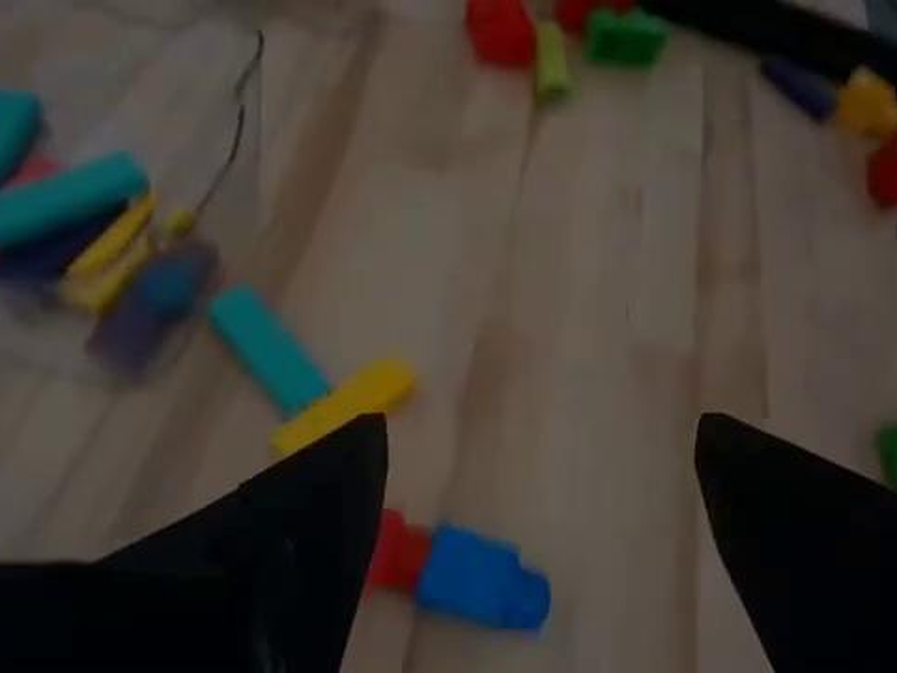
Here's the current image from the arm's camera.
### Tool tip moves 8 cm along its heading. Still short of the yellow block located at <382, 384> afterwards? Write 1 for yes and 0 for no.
1

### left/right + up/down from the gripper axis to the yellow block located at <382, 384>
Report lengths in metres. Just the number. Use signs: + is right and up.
[-0.068, -0.069]

